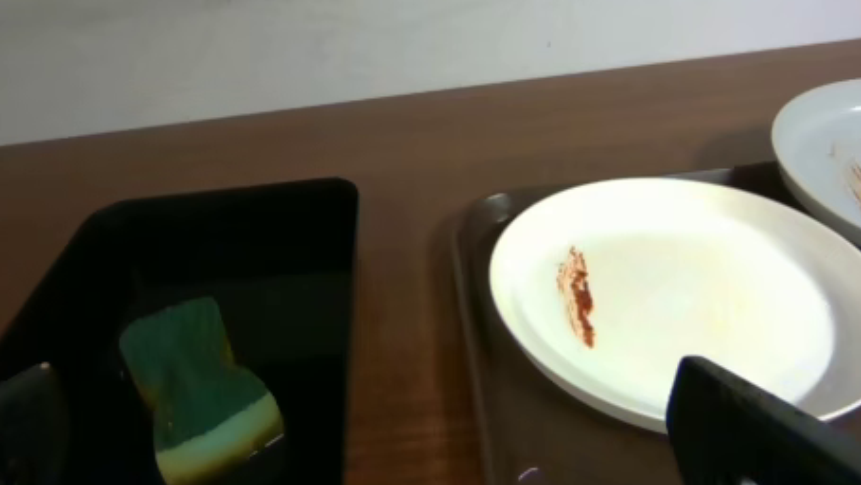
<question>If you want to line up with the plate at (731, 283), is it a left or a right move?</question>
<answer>right</answer>
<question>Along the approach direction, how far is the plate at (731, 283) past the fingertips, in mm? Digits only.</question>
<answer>203</answer>
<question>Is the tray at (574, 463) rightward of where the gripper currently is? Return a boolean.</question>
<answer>true</answer>
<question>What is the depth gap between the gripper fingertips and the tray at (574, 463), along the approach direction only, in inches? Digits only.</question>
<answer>4.3</answer>
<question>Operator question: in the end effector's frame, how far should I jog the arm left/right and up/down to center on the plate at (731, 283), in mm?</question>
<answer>right by 196, then down by 126</answer>
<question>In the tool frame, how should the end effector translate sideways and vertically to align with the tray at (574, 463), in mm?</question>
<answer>right by 86, then down by 151</answer>
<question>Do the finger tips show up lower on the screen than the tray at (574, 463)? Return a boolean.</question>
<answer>false</answer>
